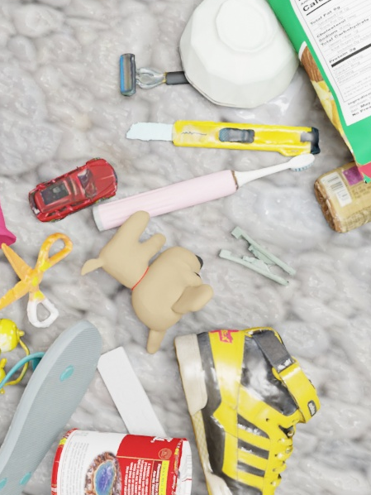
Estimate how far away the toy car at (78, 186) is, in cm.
75.5
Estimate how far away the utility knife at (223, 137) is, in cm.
74.7
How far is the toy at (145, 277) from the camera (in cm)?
72.7
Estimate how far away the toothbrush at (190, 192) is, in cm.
74.5
